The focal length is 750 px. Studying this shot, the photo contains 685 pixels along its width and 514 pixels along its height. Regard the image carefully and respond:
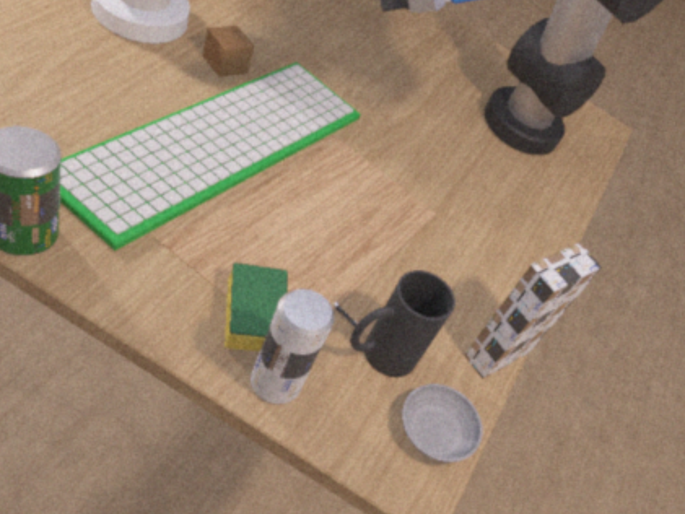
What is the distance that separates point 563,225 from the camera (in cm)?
110.9

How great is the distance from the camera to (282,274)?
84.3cm

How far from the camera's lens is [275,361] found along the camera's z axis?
2.364ft

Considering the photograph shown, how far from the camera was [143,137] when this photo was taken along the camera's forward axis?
37.13 inches

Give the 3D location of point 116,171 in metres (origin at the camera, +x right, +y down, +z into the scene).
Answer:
(-0.253, -0.096, 0.895)

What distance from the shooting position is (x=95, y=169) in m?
0.89

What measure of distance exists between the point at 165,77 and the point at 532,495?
1327 millimetres

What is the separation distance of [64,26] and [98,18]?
4.7 centimetres

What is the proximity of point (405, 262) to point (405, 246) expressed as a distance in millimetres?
29

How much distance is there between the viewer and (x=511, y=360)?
887mm

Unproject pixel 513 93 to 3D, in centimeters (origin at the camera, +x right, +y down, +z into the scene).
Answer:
(27.9, -26.6, 119.7)

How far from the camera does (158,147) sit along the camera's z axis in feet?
3.08

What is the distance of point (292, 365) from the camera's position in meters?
0.72

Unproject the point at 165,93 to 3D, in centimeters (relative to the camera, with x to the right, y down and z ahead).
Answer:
(-22.9, -21.4, 103.1)

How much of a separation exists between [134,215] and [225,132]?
0.19 metres

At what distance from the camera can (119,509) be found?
152.6 centimetres

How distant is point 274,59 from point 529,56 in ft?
1.27
